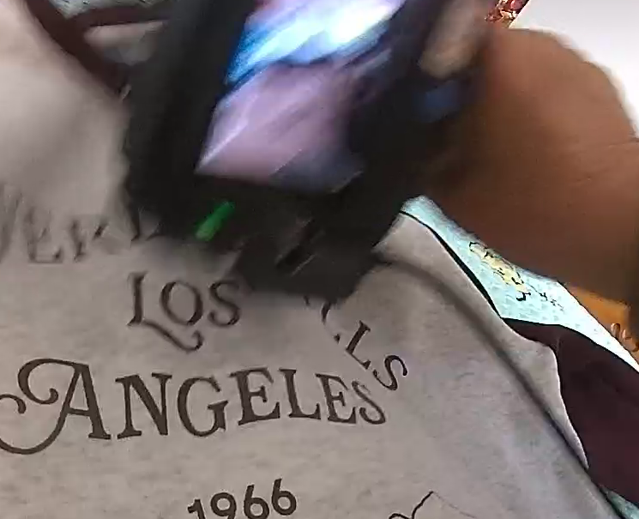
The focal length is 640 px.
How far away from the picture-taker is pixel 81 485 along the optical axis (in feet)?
0.43

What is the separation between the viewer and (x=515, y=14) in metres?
2.57

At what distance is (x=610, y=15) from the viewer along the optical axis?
220.4cm

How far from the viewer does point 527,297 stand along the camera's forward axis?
61.7 cm

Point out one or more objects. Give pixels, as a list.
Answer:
- pale quilted cover [545, 308]

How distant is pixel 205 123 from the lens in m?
0.15

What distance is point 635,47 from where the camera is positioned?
209.4 cm
